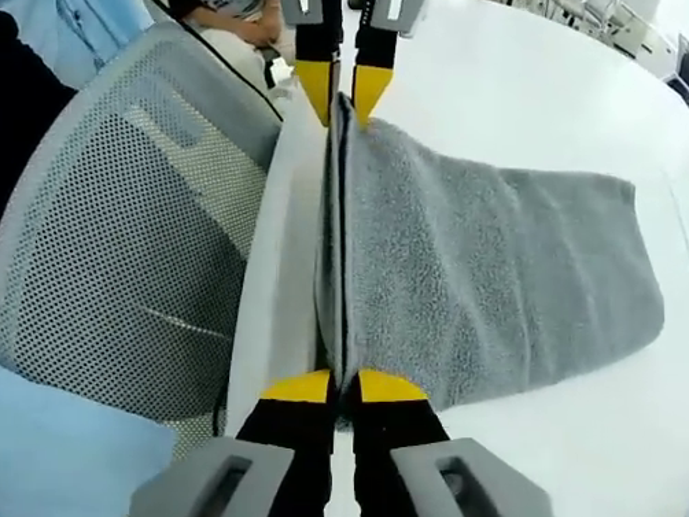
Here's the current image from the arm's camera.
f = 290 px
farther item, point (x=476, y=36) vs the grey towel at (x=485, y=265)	Point (x=476, y=36).
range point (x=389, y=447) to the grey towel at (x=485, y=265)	0.166 meters.
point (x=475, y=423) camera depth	0.167 meters.
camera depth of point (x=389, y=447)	0.062 meters.
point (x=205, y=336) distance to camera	0.208 meters.
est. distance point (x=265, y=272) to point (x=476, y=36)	0.466 meters.
